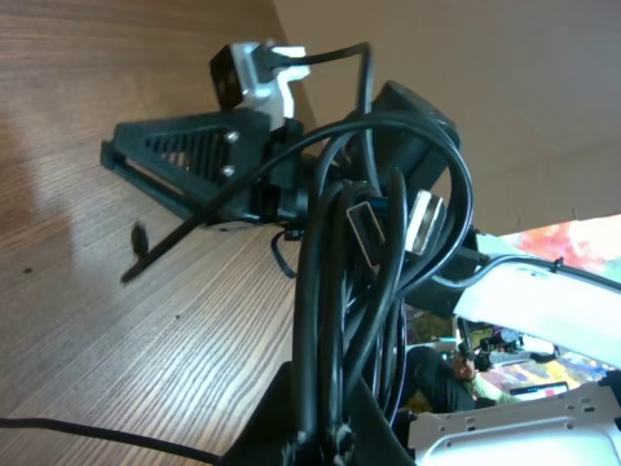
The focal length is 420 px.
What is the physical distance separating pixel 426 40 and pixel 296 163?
24.21 inches

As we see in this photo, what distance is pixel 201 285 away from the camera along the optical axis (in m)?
0.435

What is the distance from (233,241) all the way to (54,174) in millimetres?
222

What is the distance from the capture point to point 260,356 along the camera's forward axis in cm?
50.7

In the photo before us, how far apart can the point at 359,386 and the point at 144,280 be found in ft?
1.080

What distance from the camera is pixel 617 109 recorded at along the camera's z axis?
2.311 feet

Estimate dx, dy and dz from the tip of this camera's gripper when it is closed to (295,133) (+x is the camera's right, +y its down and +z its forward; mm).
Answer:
(-11, -95, 165)

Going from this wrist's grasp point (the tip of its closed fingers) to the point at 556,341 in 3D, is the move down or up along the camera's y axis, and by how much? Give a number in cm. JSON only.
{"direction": "down", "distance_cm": 5.0}

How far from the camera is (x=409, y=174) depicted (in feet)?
0.951

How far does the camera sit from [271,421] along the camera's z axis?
6.6 cm

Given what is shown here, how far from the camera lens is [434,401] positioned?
1.815 meters

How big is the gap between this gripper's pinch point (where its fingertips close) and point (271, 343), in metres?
0.455

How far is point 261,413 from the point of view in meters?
0.068

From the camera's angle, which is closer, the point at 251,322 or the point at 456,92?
the point at 251,322

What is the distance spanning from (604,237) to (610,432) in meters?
2.219

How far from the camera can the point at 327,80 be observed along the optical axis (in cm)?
82.9

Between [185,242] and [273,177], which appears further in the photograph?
[185,242]

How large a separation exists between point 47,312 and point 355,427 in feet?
0.948

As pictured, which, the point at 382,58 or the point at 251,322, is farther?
the point at 382,58

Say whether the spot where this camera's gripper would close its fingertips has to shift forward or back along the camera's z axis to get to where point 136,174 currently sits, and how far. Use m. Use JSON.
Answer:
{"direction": "forward", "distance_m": 0.173}

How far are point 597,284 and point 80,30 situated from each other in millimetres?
470

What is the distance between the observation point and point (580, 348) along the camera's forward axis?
31.7 cm

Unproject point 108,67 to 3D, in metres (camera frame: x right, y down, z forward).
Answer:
(-0.183, -0.149, 0.382)

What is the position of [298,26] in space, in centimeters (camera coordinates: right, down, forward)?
(-2.3, -39.3, 79.8)

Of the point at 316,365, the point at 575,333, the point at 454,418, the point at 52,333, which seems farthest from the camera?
the point at 454,418

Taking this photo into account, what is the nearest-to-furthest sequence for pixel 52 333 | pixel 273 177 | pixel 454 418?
pixel 273 177, pixel 52 333, pixel 454 418

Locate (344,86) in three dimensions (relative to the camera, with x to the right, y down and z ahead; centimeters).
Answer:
(6.8, -28.8, 82.3)
